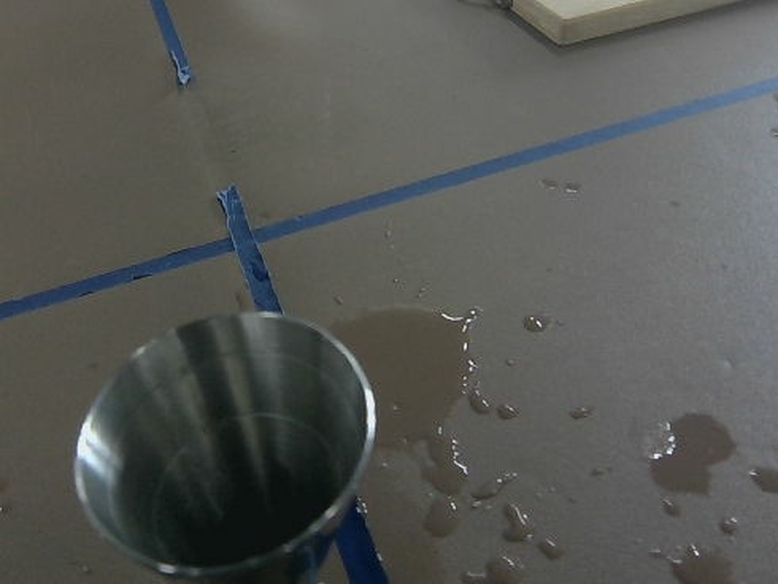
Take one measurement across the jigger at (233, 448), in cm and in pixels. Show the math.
Real size ≈ 5.1 cm
Endpoints: (77, 448), (370, 448)
Size in pixels = 370 - 77 = 293 px
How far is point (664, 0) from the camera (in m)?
0.436
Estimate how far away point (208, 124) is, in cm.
40.9
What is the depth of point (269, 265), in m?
0.316
